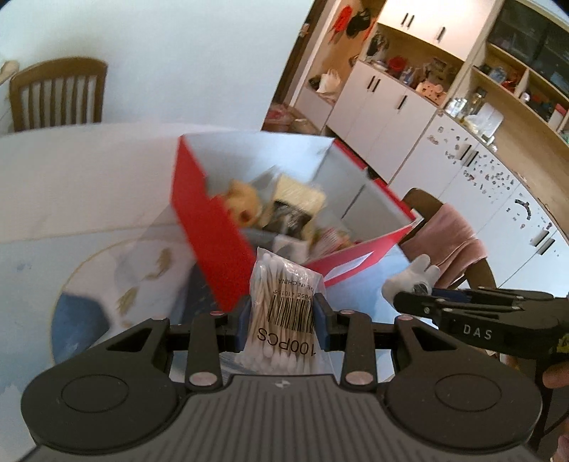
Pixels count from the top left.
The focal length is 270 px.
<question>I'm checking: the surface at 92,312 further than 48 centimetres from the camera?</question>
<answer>no</answer>
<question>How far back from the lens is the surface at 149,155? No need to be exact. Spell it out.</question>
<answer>forty centimetres</answer>
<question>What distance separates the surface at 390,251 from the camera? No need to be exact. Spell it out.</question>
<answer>forty-five centimetres</answer>
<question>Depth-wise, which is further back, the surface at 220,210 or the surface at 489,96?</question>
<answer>the surface at 489,96</answer>
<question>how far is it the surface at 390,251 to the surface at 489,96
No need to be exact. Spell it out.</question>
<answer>two hundred three centimetres</answer>
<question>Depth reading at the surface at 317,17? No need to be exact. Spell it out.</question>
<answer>two hundred sixteen centimetres</answer>
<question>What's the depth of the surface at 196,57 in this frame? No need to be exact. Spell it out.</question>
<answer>ninety-one centimetres</answer>
